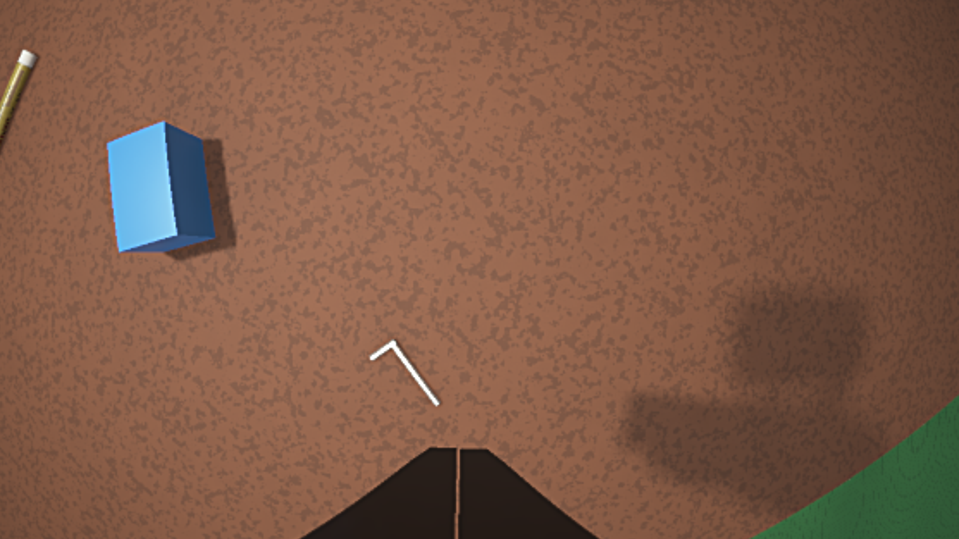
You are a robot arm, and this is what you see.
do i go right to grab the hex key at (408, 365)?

No.

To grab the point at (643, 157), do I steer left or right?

right

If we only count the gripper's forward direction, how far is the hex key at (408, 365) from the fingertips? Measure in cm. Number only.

18.2

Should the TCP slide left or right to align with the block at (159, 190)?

left

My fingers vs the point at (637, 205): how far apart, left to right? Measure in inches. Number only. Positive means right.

4.4

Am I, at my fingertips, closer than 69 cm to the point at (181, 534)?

Yes.

